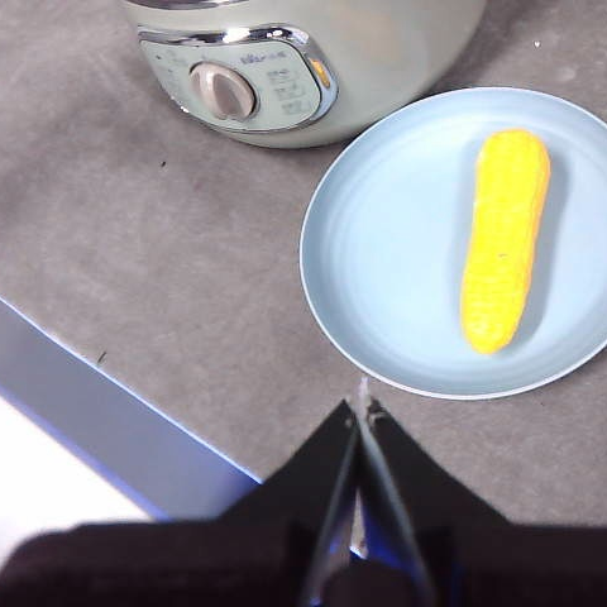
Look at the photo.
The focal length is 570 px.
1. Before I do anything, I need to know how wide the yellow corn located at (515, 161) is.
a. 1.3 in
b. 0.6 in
a
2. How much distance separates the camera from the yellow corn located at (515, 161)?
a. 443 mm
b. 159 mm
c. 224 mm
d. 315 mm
d
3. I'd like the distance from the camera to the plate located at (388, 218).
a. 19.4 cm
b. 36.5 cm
b
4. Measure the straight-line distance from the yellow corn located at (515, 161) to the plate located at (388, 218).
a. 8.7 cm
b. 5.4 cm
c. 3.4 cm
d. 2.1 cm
a
